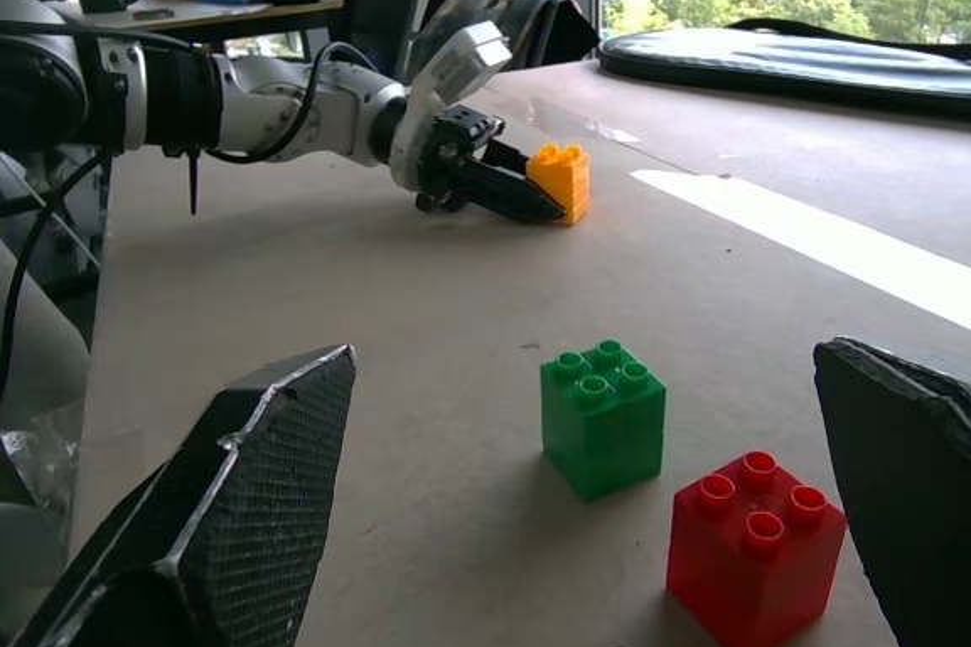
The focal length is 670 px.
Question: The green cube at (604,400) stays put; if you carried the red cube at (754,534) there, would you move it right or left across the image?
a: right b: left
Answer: b

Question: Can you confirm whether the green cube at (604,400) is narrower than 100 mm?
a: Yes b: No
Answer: a

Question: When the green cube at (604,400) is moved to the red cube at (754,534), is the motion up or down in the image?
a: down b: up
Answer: a

